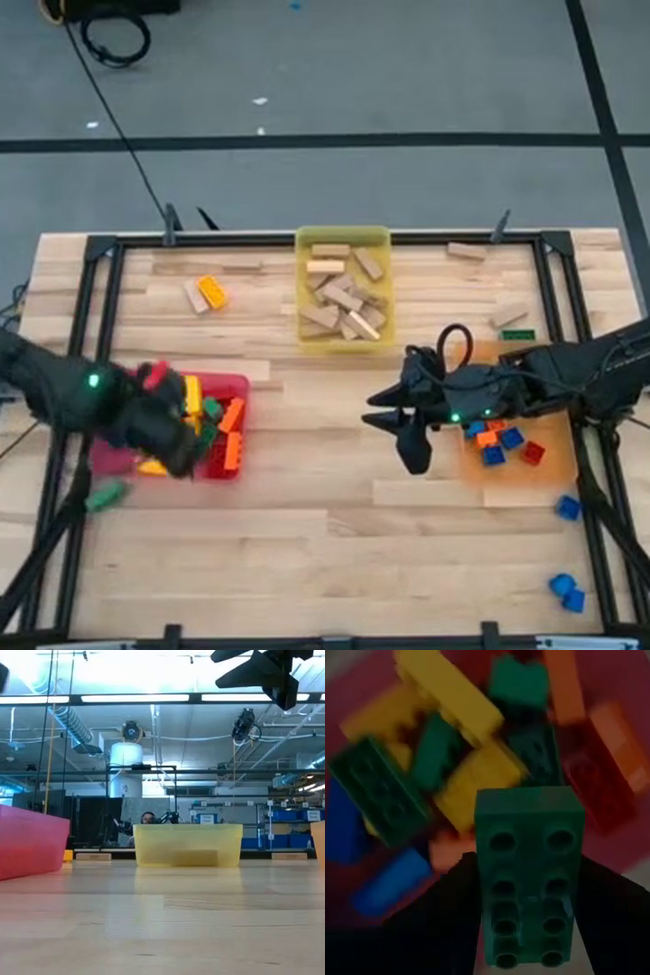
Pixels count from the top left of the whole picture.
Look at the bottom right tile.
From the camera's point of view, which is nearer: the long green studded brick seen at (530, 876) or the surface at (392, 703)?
the long green studded brick seen at (530, 876)

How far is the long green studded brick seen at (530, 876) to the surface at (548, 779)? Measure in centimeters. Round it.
13 cm

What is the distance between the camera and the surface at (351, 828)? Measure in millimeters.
210 mm

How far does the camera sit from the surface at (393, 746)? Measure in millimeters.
195 mm

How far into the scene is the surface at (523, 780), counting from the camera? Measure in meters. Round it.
0.20 m

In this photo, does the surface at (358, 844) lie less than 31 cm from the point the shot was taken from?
yes

